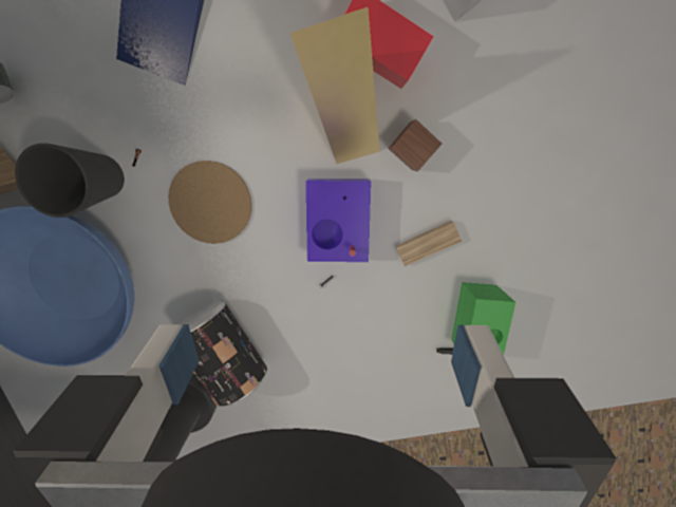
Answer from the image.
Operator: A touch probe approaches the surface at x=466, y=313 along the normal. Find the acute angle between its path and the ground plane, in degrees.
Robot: 0
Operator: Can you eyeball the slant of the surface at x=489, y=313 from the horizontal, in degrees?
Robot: 0
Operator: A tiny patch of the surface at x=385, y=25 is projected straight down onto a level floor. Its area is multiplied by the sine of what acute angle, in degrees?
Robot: 90
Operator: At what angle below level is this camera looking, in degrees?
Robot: 74
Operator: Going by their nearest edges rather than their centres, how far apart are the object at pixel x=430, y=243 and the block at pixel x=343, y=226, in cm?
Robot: 3.4
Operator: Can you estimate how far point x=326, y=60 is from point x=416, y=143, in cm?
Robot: 14.5
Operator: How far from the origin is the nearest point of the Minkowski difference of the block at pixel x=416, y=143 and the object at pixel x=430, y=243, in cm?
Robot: 7.5
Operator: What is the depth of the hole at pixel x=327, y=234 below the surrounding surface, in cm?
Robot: 2.2
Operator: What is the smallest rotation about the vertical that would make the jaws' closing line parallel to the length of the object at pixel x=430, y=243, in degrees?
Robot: 26
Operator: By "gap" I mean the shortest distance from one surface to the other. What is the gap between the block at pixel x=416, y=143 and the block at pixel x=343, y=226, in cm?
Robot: 3.9
